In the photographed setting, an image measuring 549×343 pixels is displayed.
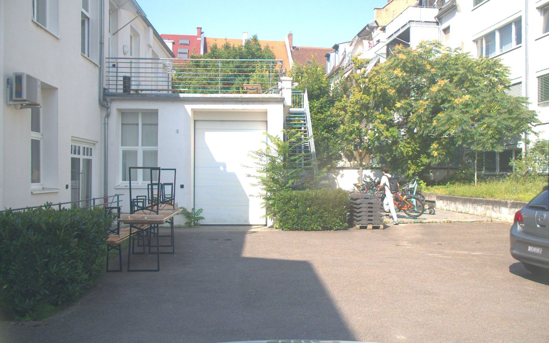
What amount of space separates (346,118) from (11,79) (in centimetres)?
1662

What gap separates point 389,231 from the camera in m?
12.9

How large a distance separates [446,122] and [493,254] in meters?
11.3

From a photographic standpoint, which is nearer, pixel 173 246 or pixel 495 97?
pixel 173 246

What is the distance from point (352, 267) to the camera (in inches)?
302

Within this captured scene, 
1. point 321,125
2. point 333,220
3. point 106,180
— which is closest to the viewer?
point 333,220

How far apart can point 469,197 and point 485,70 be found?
6958 mm

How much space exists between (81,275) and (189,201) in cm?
958

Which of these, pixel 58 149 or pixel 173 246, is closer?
pixel 173 246

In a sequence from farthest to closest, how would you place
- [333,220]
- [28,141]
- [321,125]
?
[321,125]
[333,220]
[28,141]

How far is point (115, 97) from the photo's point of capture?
47.7 feet

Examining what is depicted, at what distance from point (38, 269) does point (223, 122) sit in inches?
438

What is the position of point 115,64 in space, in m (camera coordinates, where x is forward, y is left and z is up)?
(16.66, 5.90, 3.60)

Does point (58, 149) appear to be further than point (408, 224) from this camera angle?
No

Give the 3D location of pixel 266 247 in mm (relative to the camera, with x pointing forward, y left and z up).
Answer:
(9861, 273, -1598)

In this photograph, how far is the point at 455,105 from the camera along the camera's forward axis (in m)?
20.0

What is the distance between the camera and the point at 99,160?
47.0 ft

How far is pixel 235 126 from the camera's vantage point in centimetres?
1558

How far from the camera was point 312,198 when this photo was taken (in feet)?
42.2

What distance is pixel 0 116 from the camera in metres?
8.67

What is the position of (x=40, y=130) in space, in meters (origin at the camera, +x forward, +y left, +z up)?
(11.33, 5.86, 0.89)

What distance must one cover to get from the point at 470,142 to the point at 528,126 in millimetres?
3973

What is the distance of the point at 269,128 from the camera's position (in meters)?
14.9
